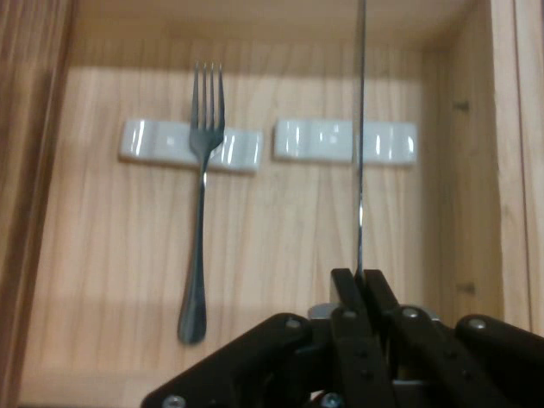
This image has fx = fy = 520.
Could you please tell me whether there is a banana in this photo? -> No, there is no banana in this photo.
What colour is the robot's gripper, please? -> Mostly black
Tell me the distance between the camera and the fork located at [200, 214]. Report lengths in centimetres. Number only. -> 41.3
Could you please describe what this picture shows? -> A black gripper holds a thin metal utensil upright over a light wooden tray or drawer, where a fork lies across one of two glossy white rests.
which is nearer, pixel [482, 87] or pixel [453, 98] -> pixel [482, 87]
